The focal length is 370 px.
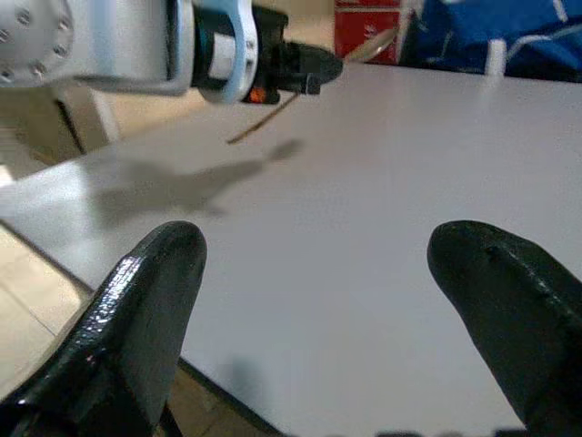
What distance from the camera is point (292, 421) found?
0.165 meters

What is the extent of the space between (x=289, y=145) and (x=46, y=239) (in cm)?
25.8

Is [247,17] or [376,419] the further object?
[247,17]

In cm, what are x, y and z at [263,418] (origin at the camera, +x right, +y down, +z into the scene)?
(-1.3, 9.3, 16.8)

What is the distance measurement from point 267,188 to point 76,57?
0.202m

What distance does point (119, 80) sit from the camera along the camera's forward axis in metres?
0.189

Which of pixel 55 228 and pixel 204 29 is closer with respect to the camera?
pixel 204 29

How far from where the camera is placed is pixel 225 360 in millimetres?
195

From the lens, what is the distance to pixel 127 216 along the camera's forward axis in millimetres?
324

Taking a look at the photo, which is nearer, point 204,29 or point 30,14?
point 30,14

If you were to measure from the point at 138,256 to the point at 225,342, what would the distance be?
0.469 ft

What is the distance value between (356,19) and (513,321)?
0.836m

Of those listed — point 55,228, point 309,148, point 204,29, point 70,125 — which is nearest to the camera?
point 204,29

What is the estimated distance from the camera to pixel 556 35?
598 millimetres

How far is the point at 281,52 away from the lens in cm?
25.2

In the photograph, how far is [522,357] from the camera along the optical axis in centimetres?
7.0

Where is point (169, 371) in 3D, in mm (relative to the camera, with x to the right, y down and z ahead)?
(-26, 33, 78)

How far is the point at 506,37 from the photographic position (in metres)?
0.611

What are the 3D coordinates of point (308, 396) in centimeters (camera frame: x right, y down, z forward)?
(0.8, 8.6, 17.5)

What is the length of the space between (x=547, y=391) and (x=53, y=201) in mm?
403

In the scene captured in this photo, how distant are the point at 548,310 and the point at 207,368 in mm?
169

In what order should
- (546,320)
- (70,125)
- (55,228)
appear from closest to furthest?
(546,320)
(55,228)
(70,125)

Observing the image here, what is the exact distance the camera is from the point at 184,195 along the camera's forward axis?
34.8 cm
